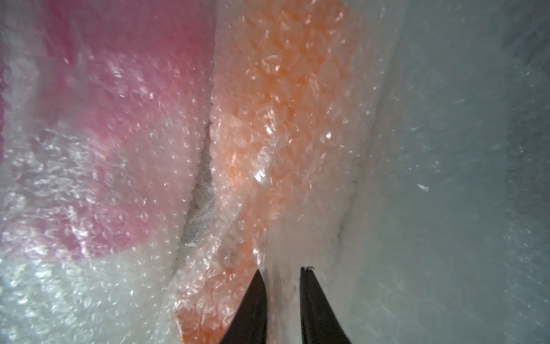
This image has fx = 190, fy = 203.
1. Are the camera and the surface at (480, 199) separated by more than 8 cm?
yes
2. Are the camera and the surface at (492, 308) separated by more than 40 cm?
no
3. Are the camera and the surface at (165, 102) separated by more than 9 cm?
yes
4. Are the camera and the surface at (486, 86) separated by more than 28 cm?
no
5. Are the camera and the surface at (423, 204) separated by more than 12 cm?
yes
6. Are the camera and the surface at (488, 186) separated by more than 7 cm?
yes
